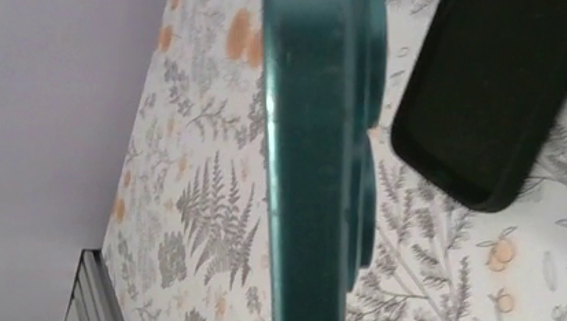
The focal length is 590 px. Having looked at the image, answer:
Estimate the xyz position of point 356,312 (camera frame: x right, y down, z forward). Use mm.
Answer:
(38, 78, 298)

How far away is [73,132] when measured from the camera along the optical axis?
28.42 inches

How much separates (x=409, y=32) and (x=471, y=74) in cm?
5.6

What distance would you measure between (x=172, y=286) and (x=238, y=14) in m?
0.237

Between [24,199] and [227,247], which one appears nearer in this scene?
[227,247]

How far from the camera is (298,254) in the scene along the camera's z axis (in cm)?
5.8

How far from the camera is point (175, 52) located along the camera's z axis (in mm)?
599

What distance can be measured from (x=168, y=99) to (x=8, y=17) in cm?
20.4

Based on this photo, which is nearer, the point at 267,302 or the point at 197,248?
the point at 267,302

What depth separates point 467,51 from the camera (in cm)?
25.5

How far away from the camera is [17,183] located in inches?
28.35

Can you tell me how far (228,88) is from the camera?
477 millimetres

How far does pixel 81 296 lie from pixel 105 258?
0.331 feet

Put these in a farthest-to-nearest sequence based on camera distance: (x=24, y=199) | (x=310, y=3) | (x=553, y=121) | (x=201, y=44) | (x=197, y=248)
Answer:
(x=24, y=199) > (x=201, y=44) > (x=197, y=248) > (x=553, y=121) > (x=310, y=3)

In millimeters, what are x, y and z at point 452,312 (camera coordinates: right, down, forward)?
(72, 64, 243)

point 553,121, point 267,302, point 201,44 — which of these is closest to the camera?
point 553,121

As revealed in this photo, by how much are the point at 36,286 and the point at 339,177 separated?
82.7 cm

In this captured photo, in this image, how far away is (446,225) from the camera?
0.835 ft

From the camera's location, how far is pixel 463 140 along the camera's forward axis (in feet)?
0.820

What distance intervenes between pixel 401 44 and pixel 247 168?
6.45 inches

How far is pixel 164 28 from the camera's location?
0.640 m

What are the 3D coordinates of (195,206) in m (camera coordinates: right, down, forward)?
(-0.073, 0.039, 0.497)

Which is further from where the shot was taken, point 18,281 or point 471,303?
point 18,281
